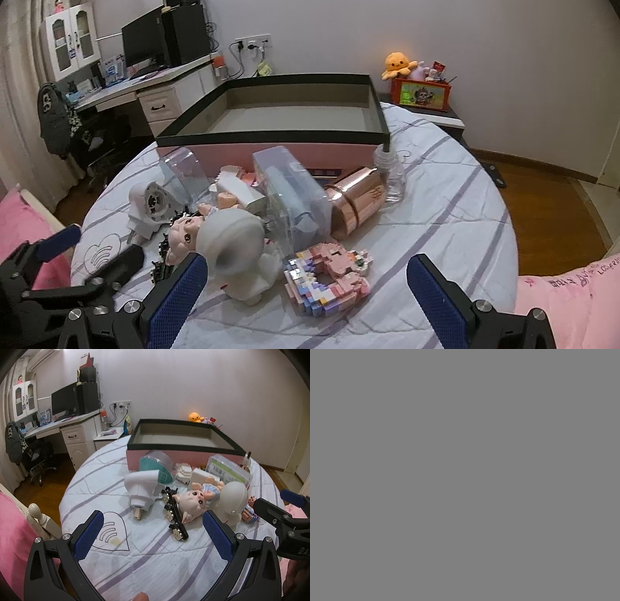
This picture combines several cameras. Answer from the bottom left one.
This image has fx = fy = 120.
[request] Depth estimate for the monitor at (66, 401), please.
A) 1024 mm B) 2210 mm C) 4768 mm
[reply] A
[request] Depth estimate for the white dome toy at (233, 500), please.
A) 39 mm B) 68 mm C) 119 mm
[reply] C
[request] Depth estimate for the black hair clip at (174, 513), please.
A) 232 mm B) 105 mm C) 156 mm D) 346 mm
[reply] C
[request] Depth estimate for pixel (218, 502), please.
A) 146 mm B) 86 mm
[reply] A
[request] Depth estimate for pixel (87, 414), please.
A) 557 mm B) 960 mm
[reply] B
[request] Depth estimate for pixel (240, 403), please.
A) 1056 mm B) 5278 mm C) 1806 mm D) 3087 mm
[reply] A
[request] How far back from the lens is the pig doll at (192, 502)?
A) 149 mm B) 37 mm C) 59 mm D) 93 mm
[reply] A
